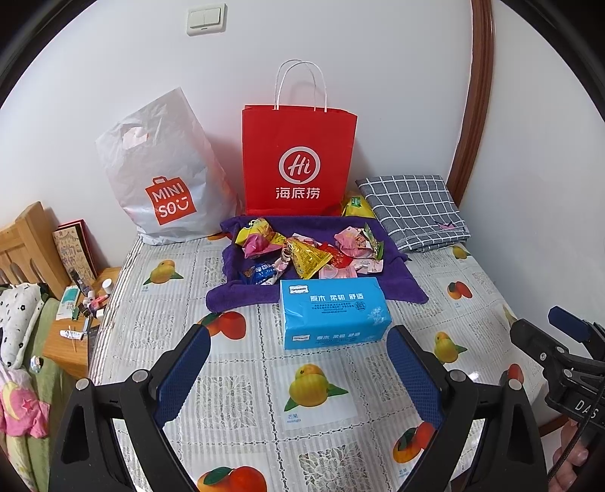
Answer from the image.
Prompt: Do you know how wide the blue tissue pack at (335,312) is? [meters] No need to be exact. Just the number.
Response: 0.10

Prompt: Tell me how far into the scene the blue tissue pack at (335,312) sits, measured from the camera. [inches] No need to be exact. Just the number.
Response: 12

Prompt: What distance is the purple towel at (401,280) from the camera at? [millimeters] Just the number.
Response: 391

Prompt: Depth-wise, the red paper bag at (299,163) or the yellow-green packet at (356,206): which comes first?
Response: red paper bag

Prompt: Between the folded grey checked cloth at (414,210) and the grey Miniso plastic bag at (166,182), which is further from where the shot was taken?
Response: folded grey checked cloth

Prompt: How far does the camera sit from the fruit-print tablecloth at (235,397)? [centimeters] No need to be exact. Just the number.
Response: 26

